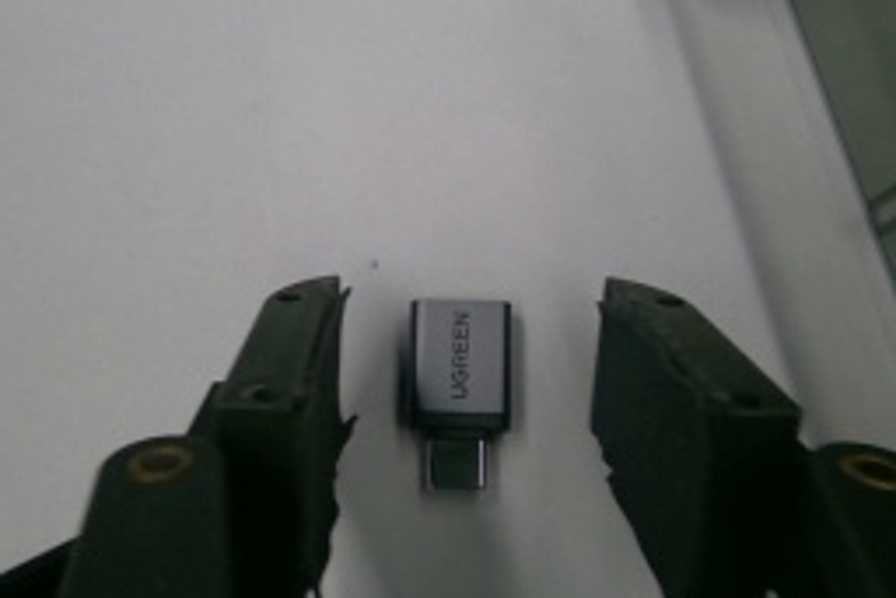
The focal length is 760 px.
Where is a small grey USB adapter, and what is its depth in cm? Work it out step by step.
Position in the image: (460, 326)
Endpoints: (458, 302), (458, 487)
Apparent size = 487 - 302 = 185 px
True size ≈ 2.6 cm
Depth = focal length × true size / apparent size = 760 × 2.6 / 185 = 10.7 cm
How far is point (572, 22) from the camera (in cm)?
12.5
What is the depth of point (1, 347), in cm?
11.8
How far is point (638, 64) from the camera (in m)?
0.123
